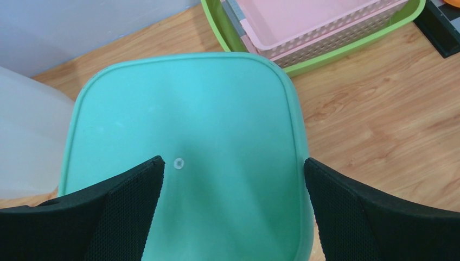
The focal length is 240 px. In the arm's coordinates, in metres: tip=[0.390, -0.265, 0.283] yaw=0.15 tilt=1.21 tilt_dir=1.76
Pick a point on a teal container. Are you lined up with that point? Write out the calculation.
Teal container: at (202, 109)
Going straight down, the gripper lands at: (233, 163)
Gap right in the image ≈ -0.023 m
Gap up in the image ≈ 0.038 m
Image right, in the arm's axes = (cos(yaw), sin(yaw)) = (cos(0.15), sin(0.15)) = (0.989, 0.149)
Image up, in the arm's axes = (-sin(yaw), cos(yaw)) = (-0.149, 0.989)
Move = gap right * image right + gap up * image up = -0.023 * (0.989, 0.149) + 0.038 * (-0.149, 0.989) = (-0.028, 0.034) m
Goal = tip + move = (0.390, -0.265) + (-0.028, 0.034) = (0.362, -0.231) m
Length of the move = sqrt((-0.028)^2 + 0.034^2) = 0.044 m
Lined up (within 0.02 m)? 0.044 >= 0.02, so no
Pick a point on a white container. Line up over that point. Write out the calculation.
White container: at (36, 107)
Going straight down, the gripper lands at: (233, 163)
Gap right in the image ≈ -0.328 m
Gap up in the image ≈ 0.117 m
Image right, in the arm's axes = (cos(yaw), sin(yaw)) = (cos(0.15), sin(0.15)) = (0.989, 0.149)
Image up, in the arm's axes = (-sin(yaw), cos(yaw)) = (-0.149, 0.989)
Move = gap right * image right + gap up * image up = -0.328 * (0.989, 0.149) + 0.117 * (-0.149, 0.989) = (-0.342, 0.067) m
Goal = tip + move = (0.390, -0.265) + (-0.342, 0.067) = (0.048, -0.198) m
Length of the move = sqrt((-0.342)^2 + 0.067^2) = 0.349 m
Lined up before moving (within 0.02 m)? 0.349 >= 0.02, so no
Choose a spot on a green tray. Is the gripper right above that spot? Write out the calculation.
Green tray: at (224, 31)
Going straight down, the gripper lands at: (233, 163)
Gap right in the image ≈ -0.040 m
Gap up in the image ≈ 0.283 m
Image right, in the arm's axes = (cos(yaw), sin(yaw)) = (cos(0.15), sin(0.15)) = (0.989, 0.149)
Image up, in the arm's axes = (-sin(yaw), cos(yaw)) = (-0.149, 0.989)
Move = gap right * image right + gap up * image up = -0.040 * (0.989, 0.149) + 0.283 * (-0.149, 0.989) = (-0.082, 0.274) m
Goal = tip + move = (0.390, -0.265) + (-0.082, 0.274) = (0.308, 0.009) m
Length of the move = sqrt((-0.082)^2 + 0.274^2) = 0.286 m
Lined up (within 0.02 m)? 0.286 >= 0.02, so no
